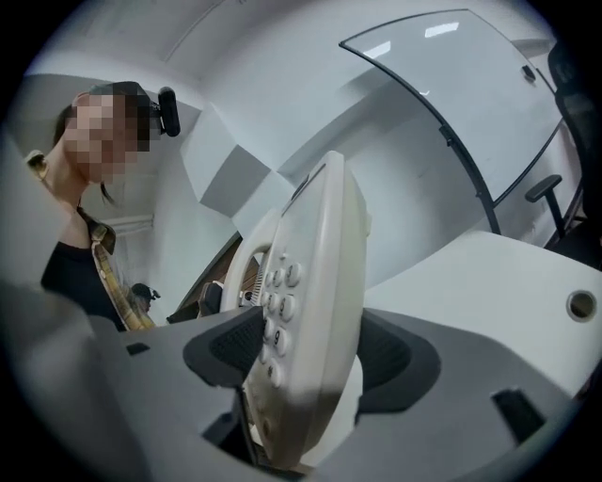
**What depth would a depth sensor at the camera report for the telephone at (316,283)? Reply in plain English.**
About 6.9 cm from the camera.

**Estimate the true distance between the telephone at (316,283) and the spot at pixel (292,256). Reply in plain English.**
My estimate is 3.5 cm.

**What is the depth separation between the spot at pixel (292,256) and the spot at pixel (258,112), the farther of the two? Reply in plain English.**
Looks like 53.4 cm.

